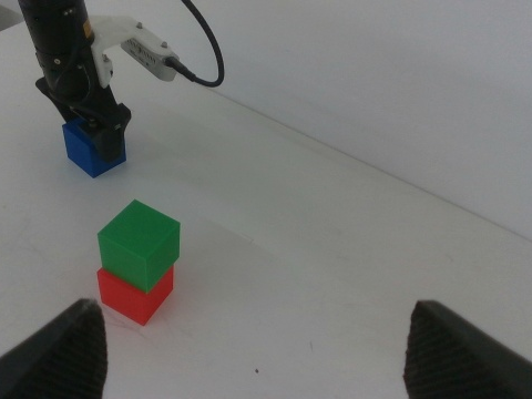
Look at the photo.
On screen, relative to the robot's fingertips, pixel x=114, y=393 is lower.
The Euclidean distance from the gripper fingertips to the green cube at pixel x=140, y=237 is 32.1 centimetres.
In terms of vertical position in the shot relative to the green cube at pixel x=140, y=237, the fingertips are further down.
